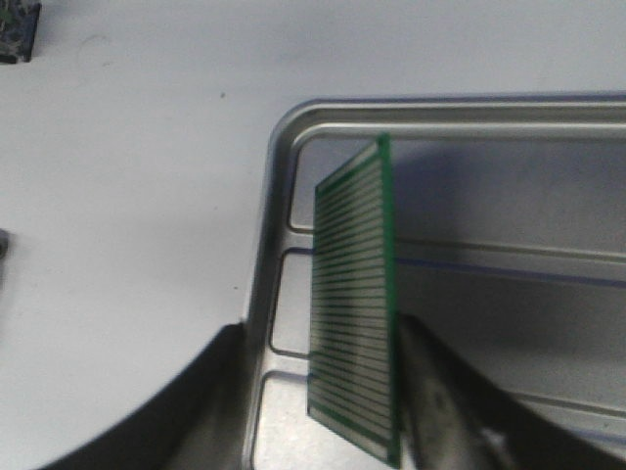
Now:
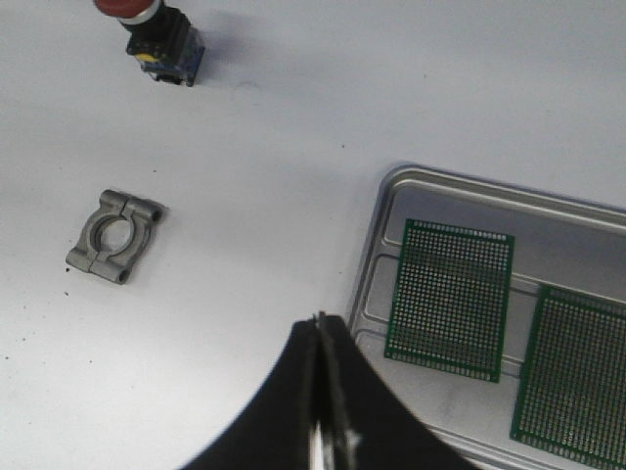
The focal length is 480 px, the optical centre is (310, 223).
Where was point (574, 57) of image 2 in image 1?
out of view
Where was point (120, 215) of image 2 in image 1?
out of view
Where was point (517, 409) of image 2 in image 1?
out of view
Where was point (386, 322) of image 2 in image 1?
[305, 356]
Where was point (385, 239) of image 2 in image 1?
[292, 224]
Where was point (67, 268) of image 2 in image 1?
out of view
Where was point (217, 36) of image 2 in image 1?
out of view
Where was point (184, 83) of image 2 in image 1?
[19, 59]
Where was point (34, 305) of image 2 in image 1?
out of view
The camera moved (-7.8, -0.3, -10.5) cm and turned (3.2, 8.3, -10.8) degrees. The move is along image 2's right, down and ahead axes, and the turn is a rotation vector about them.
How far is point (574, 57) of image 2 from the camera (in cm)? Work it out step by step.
Same point in image 1: out of view, so can't triangulate
Depth ≈ 30.3 cm
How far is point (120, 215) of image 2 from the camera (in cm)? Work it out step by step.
Same point in image 1: out of view, so can't triangulate
Depth ≈ 30.1 cm
